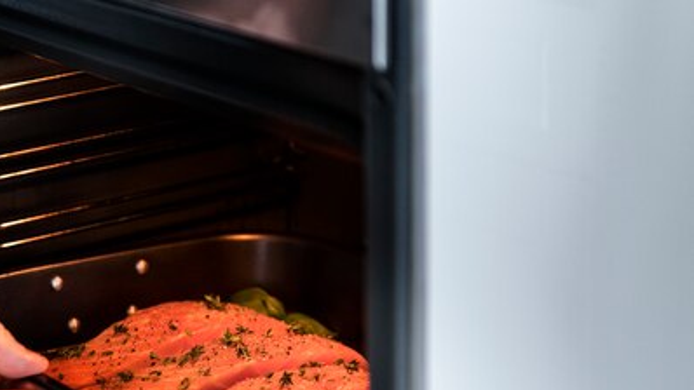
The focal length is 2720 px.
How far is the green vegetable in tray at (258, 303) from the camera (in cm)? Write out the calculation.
Edges: (231, 295), (286, 314)
Actual span ≈ 3.8 cm
Span in the image = sqrt((286 - 231)^2 + (314 - 295)^2) = 58 px
Distance = focal length * actual span / span in the image = 2720 * 3.8 / 58 = 178.2 cm
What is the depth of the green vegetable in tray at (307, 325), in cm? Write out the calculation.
Edges: (285, 316), (336, 336)
Actual span ≈ 3.5 cm
Span in the image = sqrt((336 - 285)^2 + (336 - 316)^2) = 55 px
Distance = focal length * actual span / span in the image = 2720 * 3.5 / 55 = 173.1 cm
